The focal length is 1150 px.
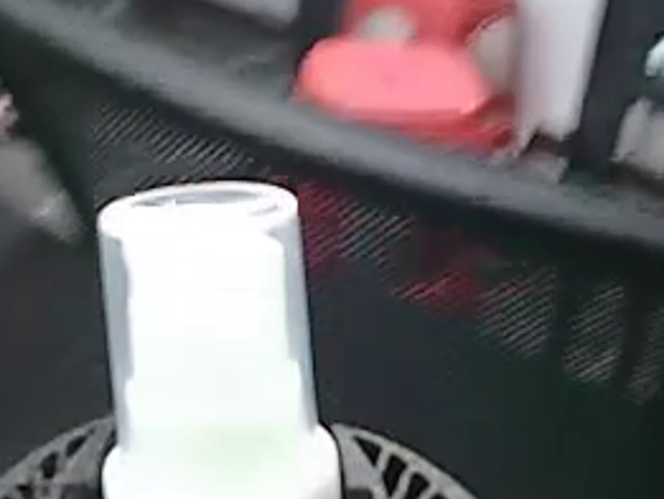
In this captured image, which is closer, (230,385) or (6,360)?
(230,385)

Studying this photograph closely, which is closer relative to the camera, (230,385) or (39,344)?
(230,385)

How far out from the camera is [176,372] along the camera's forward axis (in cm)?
11.4

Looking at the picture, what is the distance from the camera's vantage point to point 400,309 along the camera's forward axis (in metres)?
0.534

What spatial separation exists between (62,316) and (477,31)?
137.8 cm

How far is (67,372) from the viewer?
23.59 inches

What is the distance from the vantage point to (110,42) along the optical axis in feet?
1.789

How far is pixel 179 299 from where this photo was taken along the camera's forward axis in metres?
0.112

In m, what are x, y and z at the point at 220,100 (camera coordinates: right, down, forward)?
(-0.050, -0.066, 0.509)

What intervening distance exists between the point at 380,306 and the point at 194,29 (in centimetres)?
198.2

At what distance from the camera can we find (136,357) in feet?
0.378

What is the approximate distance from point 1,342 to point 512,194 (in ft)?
0.998

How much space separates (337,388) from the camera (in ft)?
1.943

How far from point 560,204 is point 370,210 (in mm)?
83

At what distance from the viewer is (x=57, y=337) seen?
62.4 centimetres

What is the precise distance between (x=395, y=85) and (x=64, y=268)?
0.938m

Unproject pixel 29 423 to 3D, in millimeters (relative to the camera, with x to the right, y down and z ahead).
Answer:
(-150, 86, 567)

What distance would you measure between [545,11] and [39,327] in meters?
1.545

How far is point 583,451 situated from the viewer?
0.533 metres

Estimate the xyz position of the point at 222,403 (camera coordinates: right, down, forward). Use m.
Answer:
(-0.011, 0.015, 0.114)
